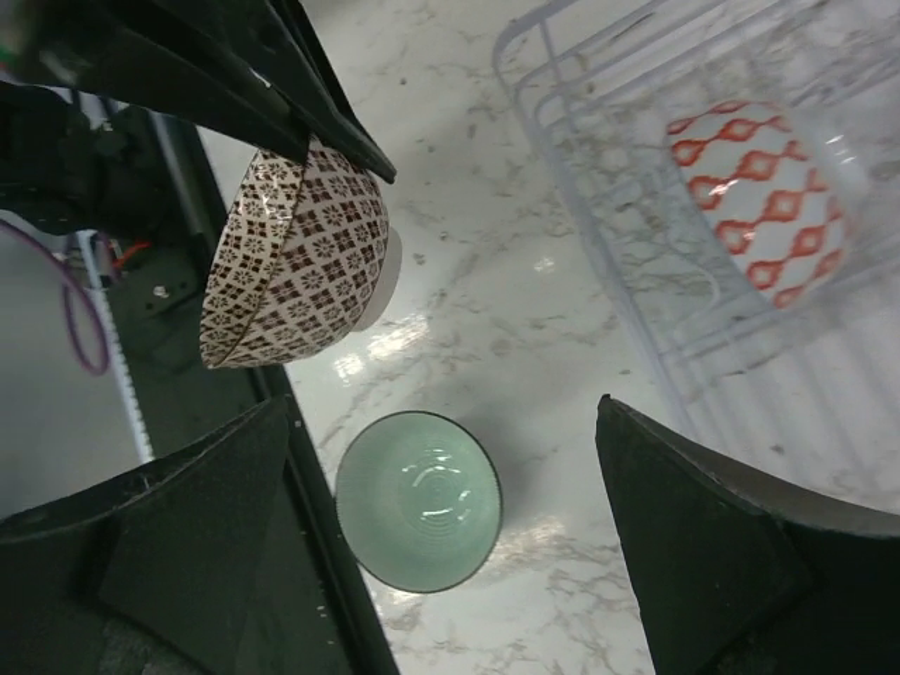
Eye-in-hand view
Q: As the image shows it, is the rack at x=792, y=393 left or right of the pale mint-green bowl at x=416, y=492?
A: right
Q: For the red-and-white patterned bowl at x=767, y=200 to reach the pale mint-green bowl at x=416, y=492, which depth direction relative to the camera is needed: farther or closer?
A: farther
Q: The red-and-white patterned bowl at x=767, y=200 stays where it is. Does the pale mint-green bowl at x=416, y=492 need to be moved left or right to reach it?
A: right
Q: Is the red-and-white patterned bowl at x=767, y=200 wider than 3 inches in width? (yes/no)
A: No.
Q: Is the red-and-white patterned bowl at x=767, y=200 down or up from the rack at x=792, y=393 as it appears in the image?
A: up
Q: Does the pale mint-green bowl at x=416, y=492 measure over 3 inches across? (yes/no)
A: Yes.
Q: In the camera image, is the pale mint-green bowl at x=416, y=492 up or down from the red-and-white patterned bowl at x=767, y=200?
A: down
